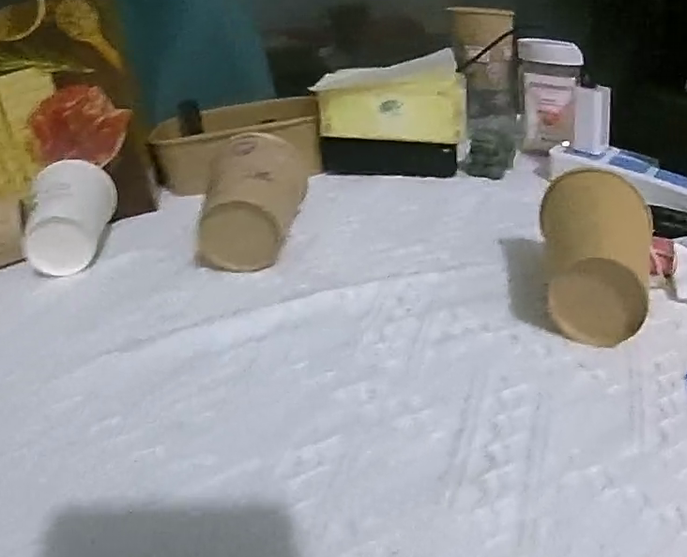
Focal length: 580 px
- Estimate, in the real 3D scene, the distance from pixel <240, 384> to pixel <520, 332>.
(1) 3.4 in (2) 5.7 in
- 2
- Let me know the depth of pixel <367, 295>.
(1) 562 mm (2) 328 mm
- 2
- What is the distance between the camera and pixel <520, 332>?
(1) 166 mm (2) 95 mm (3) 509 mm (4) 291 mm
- 4
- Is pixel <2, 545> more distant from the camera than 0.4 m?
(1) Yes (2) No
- 2
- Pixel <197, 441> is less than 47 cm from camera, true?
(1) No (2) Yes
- 2
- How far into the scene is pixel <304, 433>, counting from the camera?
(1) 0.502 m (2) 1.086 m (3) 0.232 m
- 3
